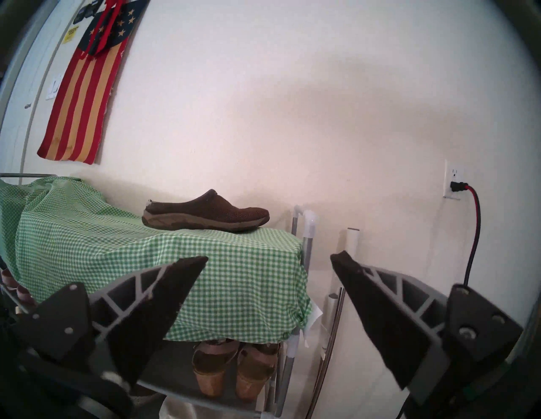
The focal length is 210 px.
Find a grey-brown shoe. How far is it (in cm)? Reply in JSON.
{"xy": [209, 211], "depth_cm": 39.8}
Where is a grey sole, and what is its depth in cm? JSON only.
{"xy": [171, 220], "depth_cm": 37.2}
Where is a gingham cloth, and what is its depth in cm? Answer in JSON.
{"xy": [76, 239], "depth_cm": 25.3}
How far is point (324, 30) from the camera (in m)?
0.564
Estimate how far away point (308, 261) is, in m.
0.267
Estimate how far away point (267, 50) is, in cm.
57.9
